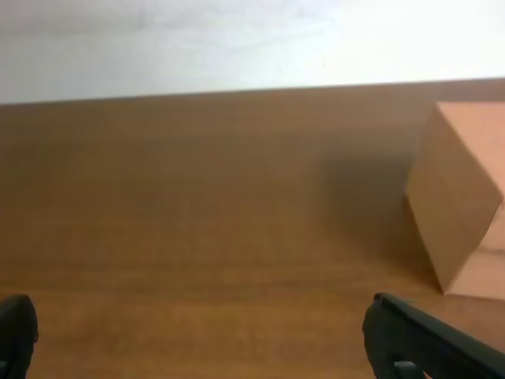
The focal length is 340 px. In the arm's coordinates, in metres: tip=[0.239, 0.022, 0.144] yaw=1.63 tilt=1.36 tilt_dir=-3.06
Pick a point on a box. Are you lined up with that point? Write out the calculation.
Box: at (475, 178)
Going straight down, the gripper lands: below the picture
Gap right in the picture ≈ 0.180 m
Gap up in the picture ≈ 0.136 m
Picture right, in the arm's axes = (cos(yaw), sin(yaw)) = (cos(1.63), sin(1.63)) = (-0.059, 0.998)
Picture up, in the arm's axes = (-sin(yaw), cos(yaw)) = (-0.998, -0.059)
Move = gap right × picture right + gap up × picture up = 0.180 × (-0.059, 0.998) + 0.136 × (-0.998, -0.059) = (-0.146, 0.172) m
Target = tip + move = (0.239, 0.022) + (-0.146, 0.172) = (0.093, 0.194) m
Distance to move = √((-0.146)² + 0.172²) = 0.226 m
Lined up (within 0.02 m)? 0.226 ≥ 0.02, so no
